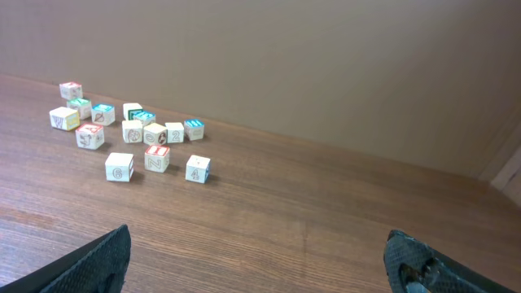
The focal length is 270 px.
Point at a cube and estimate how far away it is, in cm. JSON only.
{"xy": [118, 163], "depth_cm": 36.3}
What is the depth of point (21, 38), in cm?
59.3
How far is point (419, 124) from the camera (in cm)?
59.5
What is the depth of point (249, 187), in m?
0.422
